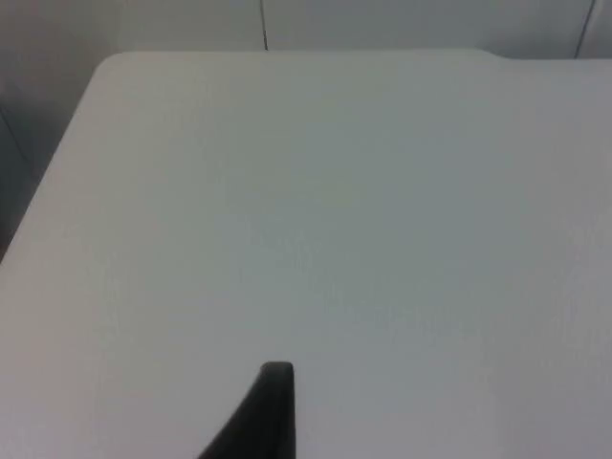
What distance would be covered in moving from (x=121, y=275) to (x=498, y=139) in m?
0.399

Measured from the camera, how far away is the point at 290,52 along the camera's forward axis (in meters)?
0.742

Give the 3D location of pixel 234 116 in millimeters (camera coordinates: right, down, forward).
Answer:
(-84, -139, 658)

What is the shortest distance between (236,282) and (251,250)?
0.038 meters

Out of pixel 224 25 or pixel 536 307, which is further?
pixel 224 25

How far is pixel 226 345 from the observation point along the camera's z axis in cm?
45.9

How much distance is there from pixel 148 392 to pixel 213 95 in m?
0.379

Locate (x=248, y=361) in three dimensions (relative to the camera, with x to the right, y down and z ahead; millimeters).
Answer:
(-47, 93, 449)

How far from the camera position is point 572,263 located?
1.655 ft

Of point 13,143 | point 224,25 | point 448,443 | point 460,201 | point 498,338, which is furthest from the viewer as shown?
point 13,143

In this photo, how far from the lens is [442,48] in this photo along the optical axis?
73.1 centimetres

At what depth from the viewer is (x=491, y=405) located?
42.3cm

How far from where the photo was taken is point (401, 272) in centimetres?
50.4

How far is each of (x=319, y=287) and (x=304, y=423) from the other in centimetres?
12.0

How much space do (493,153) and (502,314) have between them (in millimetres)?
198

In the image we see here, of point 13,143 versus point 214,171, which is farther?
point 13,143

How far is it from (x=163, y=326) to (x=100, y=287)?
0.070m

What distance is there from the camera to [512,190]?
1.853ft

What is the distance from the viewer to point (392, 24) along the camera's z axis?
27.93 inches

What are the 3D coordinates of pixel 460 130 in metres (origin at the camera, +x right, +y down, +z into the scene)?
(0.161, -0.117, 0.628)

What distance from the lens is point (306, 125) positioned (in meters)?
0.642

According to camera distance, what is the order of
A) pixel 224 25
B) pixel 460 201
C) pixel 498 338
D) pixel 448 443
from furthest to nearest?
1. pixel 224 25
2. pixel 460 201
3. pixel 498 338
4. pixel 448 443

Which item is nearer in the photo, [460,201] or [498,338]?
[498,338]
